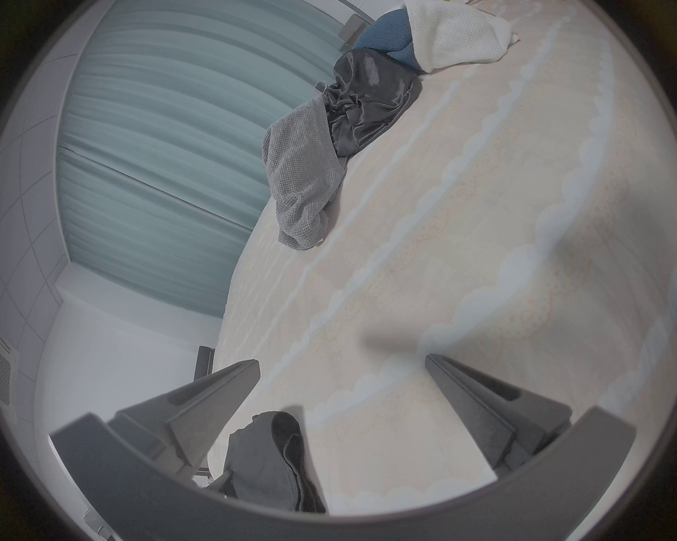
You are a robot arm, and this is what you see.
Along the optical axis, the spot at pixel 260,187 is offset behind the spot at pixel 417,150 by 111.0 cm.
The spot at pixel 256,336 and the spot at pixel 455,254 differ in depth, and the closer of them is the spot at pixel 455,254.
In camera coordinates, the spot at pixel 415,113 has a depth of 16.1 cm.
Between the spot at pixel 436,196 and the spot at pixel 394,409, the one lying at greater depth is the spot at pixel 436,196.
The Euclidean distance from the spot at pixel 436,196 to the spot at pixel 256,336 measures 36.5 cm.
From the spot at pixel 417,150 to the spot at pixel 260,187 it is 140.0 cm.
